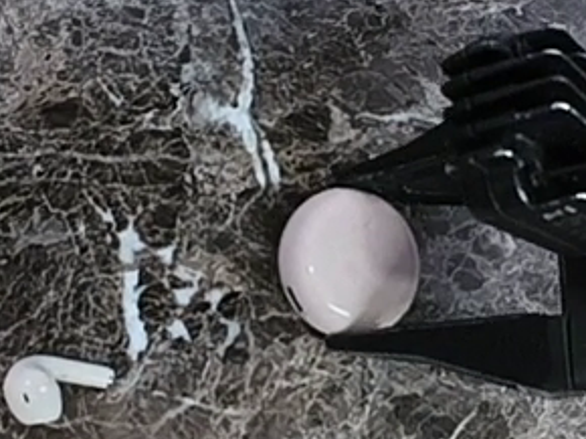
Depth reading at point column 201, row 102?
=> 8.9 inches
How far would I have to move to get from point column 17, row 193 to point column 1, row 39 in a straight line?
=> 1.9 inches
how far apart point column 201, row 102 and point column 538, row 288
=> 6.4 inches
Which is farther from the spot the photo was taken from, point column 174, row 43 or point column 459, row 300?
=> point column 459, row 300
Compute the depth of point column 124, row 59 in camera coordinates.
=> 8.5 inches
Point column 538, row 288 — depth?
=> 11.2 inches
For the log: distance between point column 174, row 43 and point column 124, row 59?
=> 0.8 inches
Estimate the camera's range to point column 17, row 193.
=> 7.5 inches
